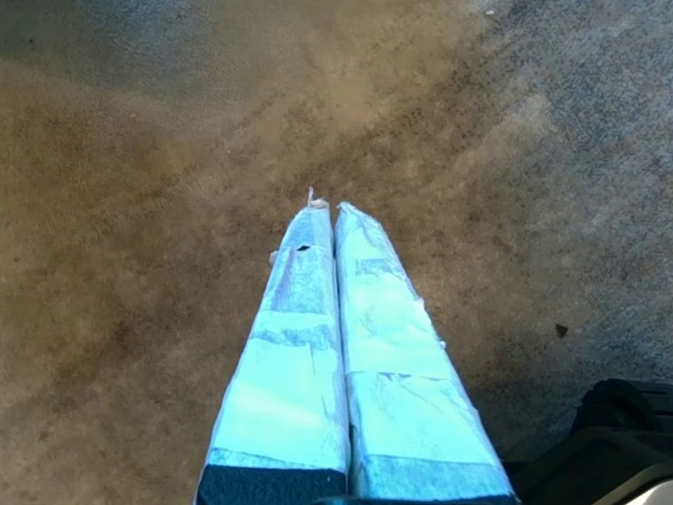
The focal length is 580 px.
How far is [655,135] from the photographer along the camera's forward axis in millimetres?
585

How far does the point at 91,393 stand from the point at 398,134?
0.389 m

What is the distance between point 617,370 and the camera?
597 millimetres

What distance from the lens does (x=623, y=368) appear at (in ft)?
1.959

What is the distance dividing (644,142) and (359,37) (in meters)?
0.294

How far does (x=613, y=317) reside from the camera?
0.593 metres

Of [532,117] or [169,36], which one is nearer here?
[169,36]

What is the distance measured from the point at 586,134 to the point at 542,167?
5.3 centimetres

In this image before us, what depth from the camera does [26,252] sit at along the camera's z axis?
1.718ft

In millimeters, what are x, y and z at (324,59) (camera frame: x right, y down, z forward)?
(-13, -183, 545)

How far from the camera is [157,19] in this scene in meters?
0.525

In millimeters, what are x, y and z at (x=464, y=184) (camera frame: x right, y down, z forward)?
(121, -65, 567)

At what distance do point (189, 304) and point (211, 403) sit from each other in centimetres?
10.1

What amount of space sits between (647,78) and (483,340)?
29.6 centimetres

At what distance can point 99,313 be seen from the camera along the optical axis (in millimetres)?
535

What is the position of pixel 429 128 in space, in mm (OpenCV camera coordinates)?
(87, -118, 560)

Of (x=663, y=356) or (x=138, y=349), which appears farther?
(x=663, y=356)

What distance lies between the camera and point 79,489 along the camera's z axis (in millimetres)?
543

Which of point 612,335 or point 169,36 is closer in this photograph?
point 169,36

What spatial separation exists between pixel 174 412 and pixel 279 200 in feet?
0.757

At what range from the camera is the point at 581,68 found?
0.573 meters
